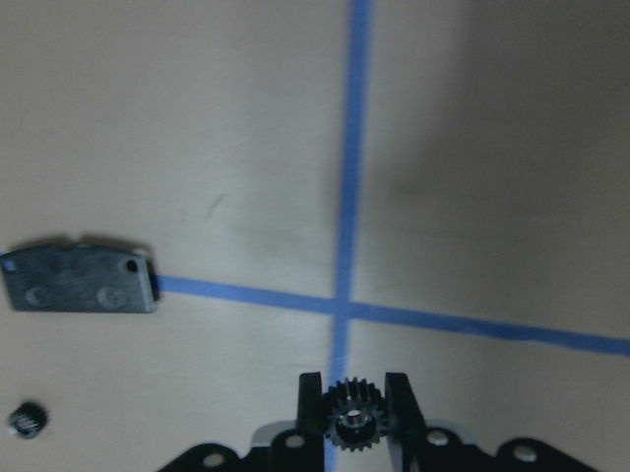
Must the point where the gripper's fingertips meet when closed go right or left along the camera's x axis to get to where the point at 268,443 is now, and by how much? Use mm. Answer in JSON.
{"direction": "left", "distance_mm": 25}

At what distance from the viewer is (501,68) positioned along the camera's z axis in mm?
203

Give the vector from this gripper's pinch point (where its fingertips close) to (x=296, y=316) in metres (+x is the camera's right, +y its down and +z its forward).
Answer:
(-0.024, -0.013, 0.096)

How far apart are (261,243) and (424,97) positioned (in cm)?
11.0

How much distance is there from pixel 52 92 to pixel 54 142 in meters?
0.025

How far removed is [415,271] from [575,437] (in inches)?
5.39

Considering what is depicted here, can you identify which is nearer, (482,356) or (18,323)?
(482,356)

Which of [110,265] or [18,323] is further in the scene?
[18,323]

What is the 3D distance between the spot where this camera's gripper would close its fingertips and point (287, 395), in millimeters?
124

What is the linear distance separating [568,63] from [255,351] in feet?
0.707

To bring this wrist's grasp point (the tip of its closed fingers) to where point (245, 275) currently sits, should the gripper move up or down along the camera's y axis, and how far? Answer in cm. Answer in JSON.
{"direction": "up", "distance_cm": 3.6}

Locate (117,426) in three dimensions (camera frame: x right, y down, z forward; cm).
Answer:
(-13.1, 12.4, 29.9)

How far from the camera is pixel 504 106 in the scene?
0.682ft

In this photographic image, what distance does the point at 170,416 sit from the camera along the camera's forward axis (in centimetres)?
29.1

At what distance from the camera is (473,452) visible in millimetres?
111

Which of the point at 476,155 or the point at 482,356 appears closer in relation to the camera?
the point at 476,155

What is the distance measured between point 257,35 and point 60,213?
0.147 meters

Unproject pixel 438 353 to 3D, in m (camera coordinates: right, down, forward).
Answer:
(0.067, 0.064, 0.253)

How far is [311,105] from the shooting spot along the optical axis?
0.218 metres

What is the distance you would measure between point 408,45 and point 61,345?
264 mm

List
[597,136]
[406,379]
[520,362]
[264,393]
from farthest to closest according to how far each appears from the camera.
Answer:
1. [264,393]
2. [520,362]
3. [597,136]
4. [406,379]

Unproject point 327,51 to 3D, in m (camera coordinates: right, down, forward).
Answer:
(0.004, -0.086, 0.210)

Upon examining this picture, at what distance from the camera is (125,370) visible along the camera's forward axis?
28.4 centimetres

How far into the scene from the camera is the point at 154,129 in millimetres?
232

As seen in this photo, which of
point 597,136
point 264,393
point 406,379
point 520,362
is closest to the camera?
point 406,379

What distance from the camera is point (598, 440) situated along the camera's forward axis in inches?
10.16

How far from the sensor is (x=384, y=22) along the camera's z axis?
203mm
